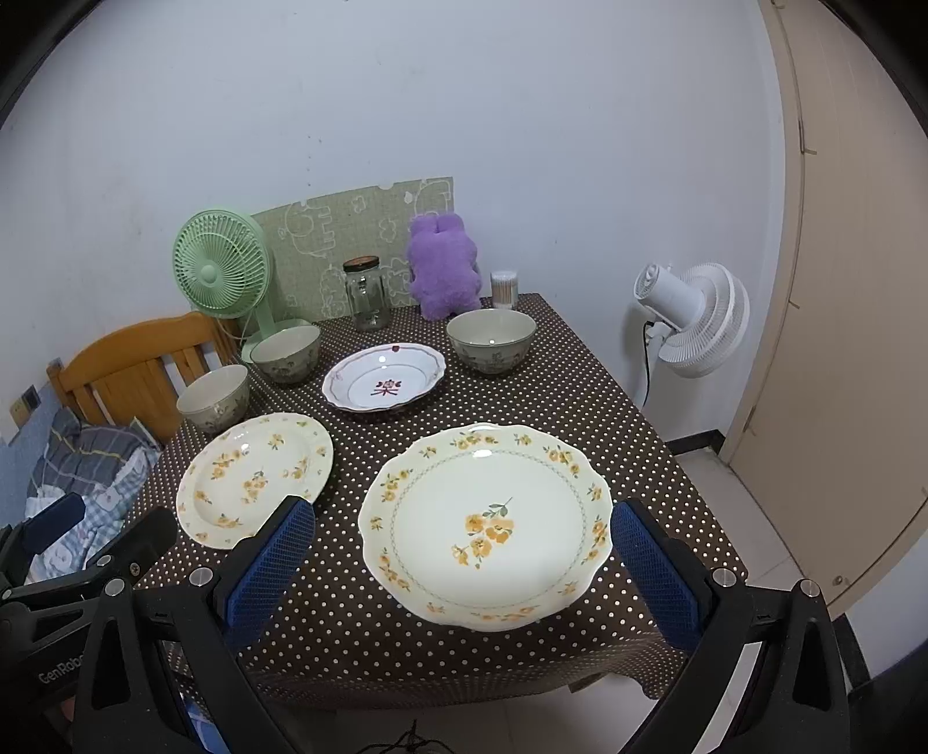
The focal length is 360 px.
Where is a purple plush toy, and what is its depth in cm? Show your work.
Pixel: (442, 252)
Endpoints: (412, 269), (475, 264)
Size in the image = sqrt((475 - 412)^2 + (269 - 264)^2) = 63 px
True size: about 12.4 cm
Depth = focal length * true size / size in the image = 360 * 12.4 / 63 = 70.9 cm
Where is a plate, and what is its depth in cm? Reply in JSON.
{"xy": [485, 527], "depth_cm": 30.1}
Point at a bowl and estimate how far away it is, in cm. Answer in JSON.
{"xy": [207, 412], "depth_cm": 38.4}
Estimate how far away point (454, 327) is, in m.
0.51
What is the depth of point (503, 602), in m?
0.23
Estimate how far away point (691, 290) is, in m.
0.65
